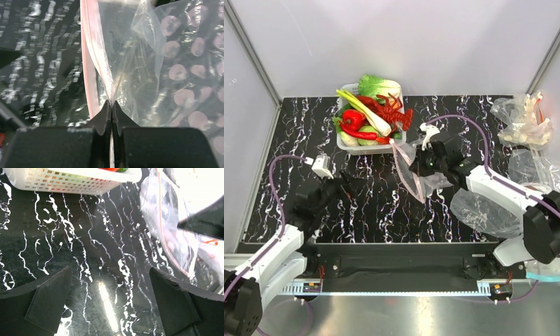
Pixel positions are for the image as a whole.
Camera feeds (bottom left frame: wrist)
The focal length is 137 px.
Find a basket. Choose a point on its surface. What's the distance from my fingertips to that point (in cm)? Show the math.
Where the fingertips would meet: pixel (110, 270), depth: about 14.9 cm
Basket: pixel (70, 180), depth: about 22.7 cm
Ahead = object depth - fingertip depth = 22.7 - 14.9 = 7.8 cm
Right of the fingertips: about -6.9 cm
Down from the fingertips: about -14.2 cm
Straight-line distance = sqrt(ahead^2 + right^2 + down^2) = sqrt(7.8^2 + (-6.9)^2 + (-14.2)^2) = 17.6 cm
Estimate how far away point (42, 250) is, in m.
0.228
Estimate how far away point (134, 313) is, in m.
0.297
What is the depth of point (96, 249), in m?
0.292
